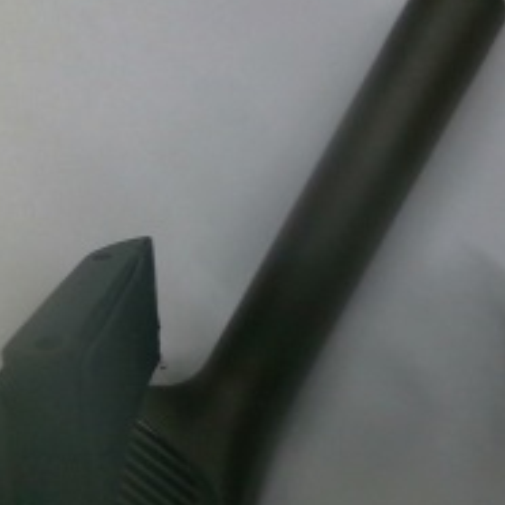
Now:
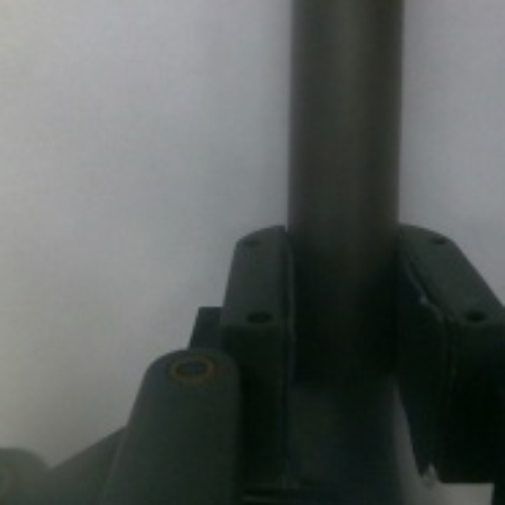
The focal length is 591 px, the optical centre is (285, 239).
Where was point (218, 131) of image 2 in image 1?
[234, 180]
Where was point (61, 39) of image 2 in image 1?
[117, 91]
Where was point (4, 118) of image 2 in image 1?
[60, 149]
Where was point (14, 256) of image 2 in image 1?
[48, 265]
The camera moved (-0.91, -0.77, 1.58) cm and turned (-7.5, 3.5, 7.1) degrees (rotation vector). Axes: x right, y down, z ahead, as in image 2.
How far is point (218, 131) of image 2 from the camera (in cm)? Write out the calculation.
In image 1: (234, 180)
Lens distortion: small
Corrected for the turn = (234, 180) rotated by (7.5, -3.5, -7.1) degrees = (184, 109)
Shift in x = 184 - 218 = -34 px
Pixels from centre = 184 - 285 = -101 px
Depth = (focal length * move right - pixels from centre * move ahead) / shift = (591 * (-0.91) - (-101) * 1.58) / (-34) = (-537.81 - (-159.58)) / (-34) = -378.23 / (-34) = 11.1 cm
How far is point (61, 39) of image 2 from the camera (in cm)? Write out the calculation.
In image 1: (117, 91)
Lens distortion: small
Corrected for the turn = (117, 91) rotated by (7.5, -3.5, -7.1) degrees = (46, 28)
Shift in x = 46 - 61 = -15 px
Pixels from centre = 46 - 285 = -239 px
Depth = (focal length * move right - pixels from centre * move ahead) / shift = (591 * (-0.91) - (-239) * 1.58) / (-15) = (-537.81 - (-377.62)) / (-15) = -160.19 / (-15) = 10.7 cm
